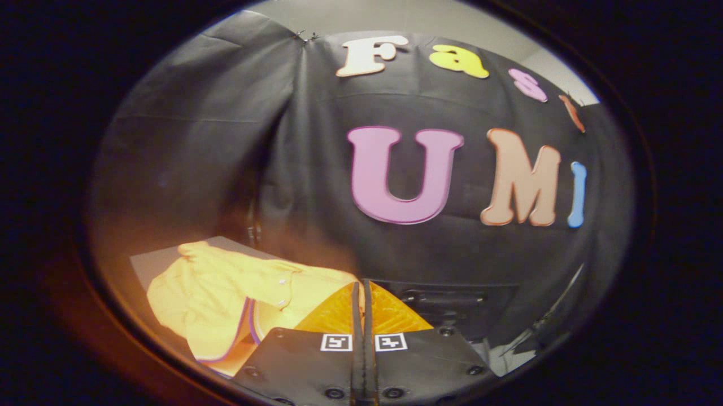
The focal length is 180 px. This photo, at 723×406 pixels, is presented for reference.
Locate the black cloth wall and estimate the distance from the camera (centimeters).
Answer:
(237,168), 47.2 centimeters

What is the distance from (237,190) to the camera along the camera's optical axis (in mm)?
503

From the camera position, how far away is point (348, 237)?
1.895 ft

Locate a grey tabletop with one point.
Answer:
(149,261)

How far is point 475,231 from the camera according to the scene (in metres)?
0.470

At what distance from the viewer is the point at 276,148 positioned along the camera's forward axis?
1.797ft

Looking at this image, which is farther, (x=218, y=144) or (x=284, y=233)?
(x=284, y=233)

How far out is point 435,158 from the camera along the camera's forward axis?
1.502 feet

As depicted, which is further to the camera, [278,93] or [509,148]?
[278,93]

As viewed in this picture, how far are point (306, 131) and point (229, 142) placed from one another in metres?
0.261

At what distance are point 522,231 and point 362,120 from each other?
65.1 centimetres

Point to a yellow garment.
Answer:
(226, 293)

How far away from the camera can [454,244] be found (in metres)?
0.493

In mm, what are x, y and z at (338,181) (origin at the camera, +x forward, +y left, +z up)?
(556, 83, 102)

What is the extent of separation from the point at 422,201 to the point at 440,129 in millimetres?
243

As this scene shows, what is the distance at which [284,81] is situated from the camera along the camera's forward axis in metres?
0.467

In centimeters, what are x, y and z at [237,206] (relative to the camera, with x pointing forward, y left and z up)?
(52.8, 44.1, 1.5)

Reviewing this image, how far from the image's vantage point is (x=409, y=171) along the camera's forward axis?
1.629 feet

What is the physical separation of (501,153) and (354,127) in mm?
444
